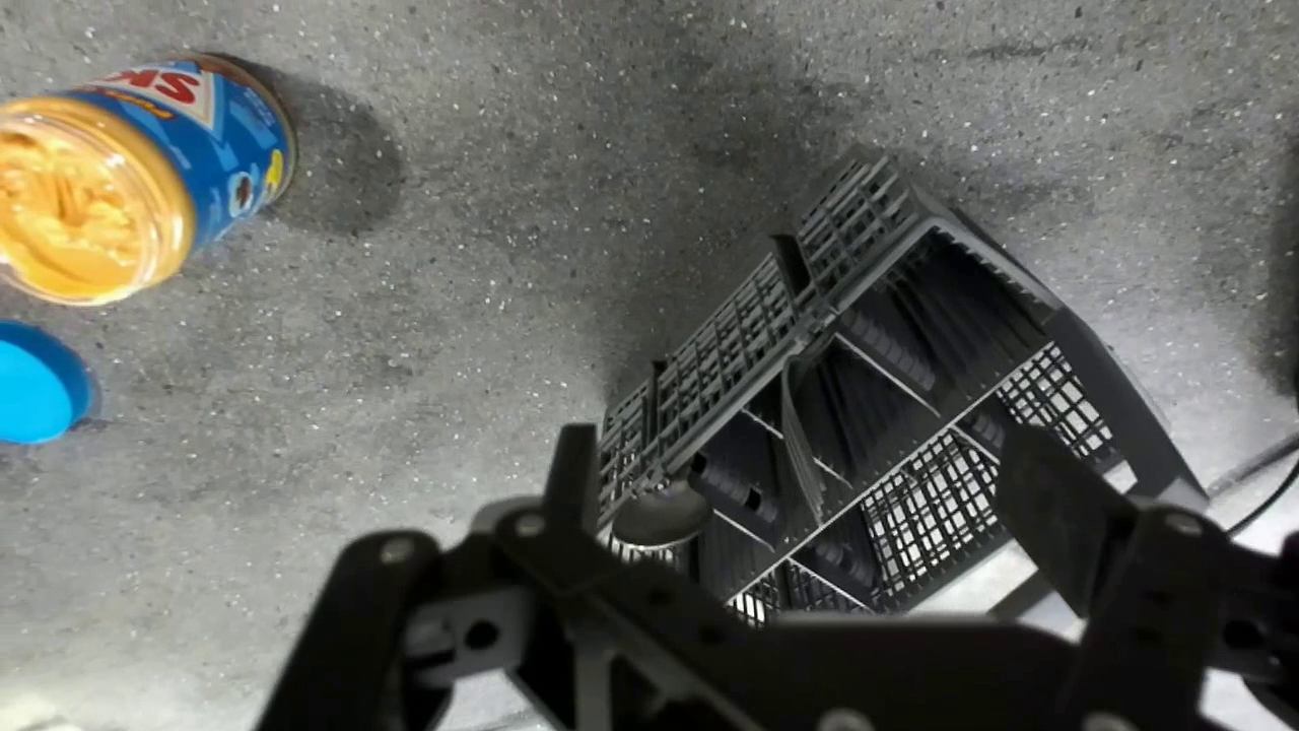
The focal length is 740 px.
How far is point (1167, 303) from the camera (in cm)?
41.6
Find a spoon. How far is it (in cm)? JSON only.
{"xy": [663, 517], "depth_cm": 29.1}
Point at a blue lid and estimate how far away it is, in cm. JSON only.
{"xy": [36, 386], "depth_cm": 41.5}
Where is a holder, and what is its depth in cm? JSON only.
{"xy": [731, 346], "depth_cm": 34.4}
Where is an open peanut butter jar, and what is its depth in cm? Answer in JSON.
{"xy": [82, 204], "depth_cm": 26.3}
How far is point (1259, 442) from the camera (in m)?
0.46
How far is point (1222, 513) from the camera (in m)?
0.49
